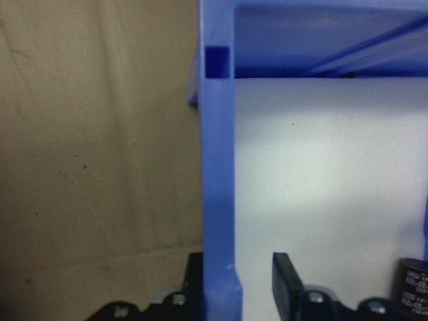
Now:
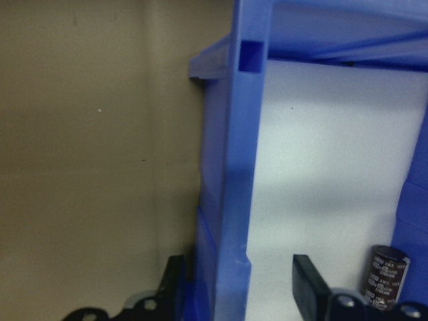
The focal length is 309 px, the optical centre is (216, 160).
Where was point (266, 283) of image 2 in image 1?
out of view
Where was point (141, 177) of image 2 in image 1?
out of view
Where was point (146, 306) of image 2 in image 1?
on the gripper
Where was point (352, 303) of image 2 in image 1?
on the gripper
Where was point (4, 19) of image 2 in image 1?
out of view
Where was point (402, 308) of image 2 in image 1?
on the gripper
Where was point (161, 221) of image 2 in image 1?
out of view
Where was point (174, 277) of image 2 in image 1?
on the gripper
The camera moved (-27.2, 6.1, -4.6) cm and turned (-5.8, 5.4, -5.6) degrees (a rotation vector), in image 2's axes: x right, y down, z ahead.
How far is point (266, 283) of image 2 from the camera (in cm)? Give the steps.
Same point in image 1: out of view, so can't triangulate
Depth ~ 26.1 cm
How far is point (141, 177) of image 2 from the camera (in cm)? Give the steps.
Same point in image 1: out of view, so can't triangulate
Depth ~ 22.8 cm
